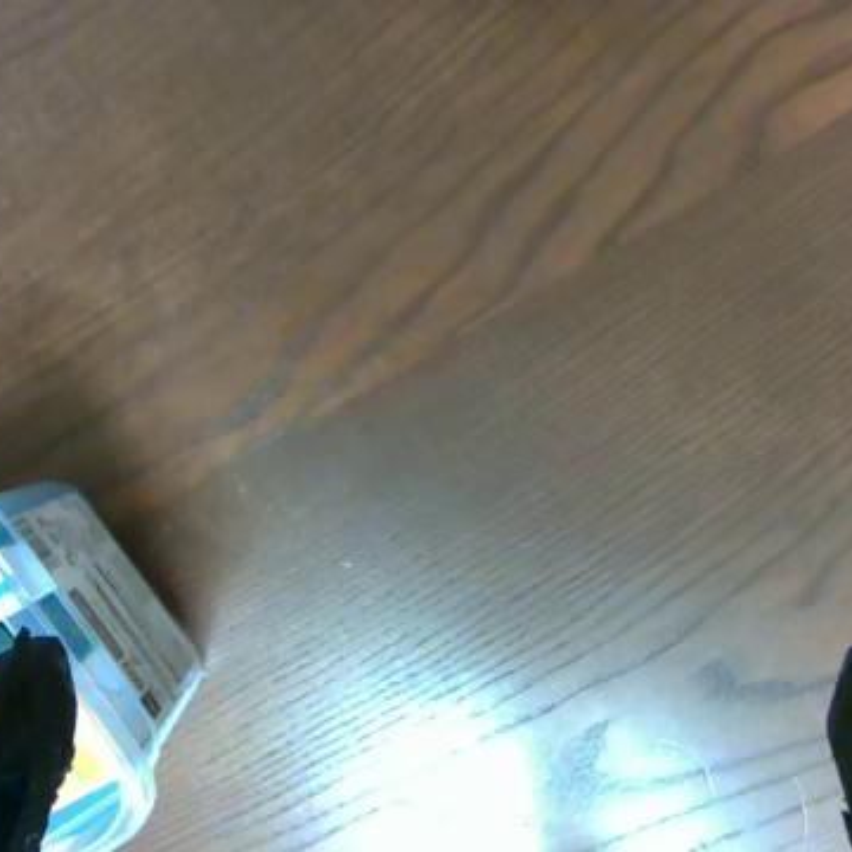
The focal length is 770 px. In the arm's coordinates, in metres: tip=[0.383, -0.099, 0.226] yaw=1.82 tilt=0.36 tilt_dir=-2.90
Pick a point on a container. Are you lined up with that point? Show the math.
Container: pixel (17, 552)
Spot straight below the gripper: (450, 468)
Offset right in the image ≈ -0.150 m
Offset up in the image ≈ -0.023 m
Image right, in the arm's axes = (cos(yaw), sin(yaw)) = (cos(1.82), sin(1.82)) = (-0.247, 0.969)
Image up, in the arm's axes = (-sin(yaw), cos(yaw)) = (-0.969, -0.247)
Move = offset right * image right + offset up * image up = -0.150 * (-0.247, 0.969) + (-0.023) * (-0.969, -0.247) = (0.059, -0.140) m
Goal = tip + move = (0.383, -0.099) + (0.059, -0.140) = (0.442, -0.239) m
Distance to move = sqrt(0.059^2 + (-0.140)^2) = 0.152 m
Lined up (within 0.02 m)? 0.152 >= 0.02, so no
